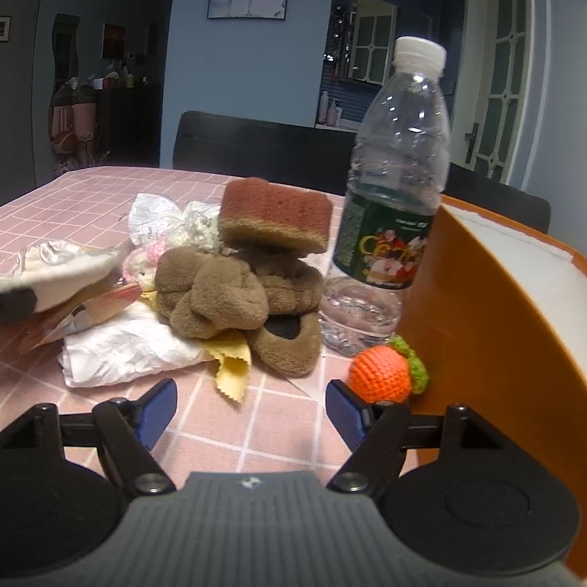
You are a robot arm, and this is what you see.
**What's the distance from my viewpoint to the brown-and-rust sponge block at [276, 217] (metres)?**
Approx. 0.193 m.

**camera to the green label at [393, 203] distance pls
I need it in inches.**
Approx. 7.0 in.

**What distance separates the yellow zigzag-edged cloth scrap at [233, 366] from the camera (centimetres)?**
Approx. 19.8 cm.

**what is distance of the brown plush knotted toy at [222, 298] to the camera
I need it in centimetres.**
Approx. 18.2 cm.

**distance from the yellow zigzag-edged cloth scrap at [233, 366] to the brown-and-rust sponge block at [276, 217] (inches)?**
Approx. 3.6 in.

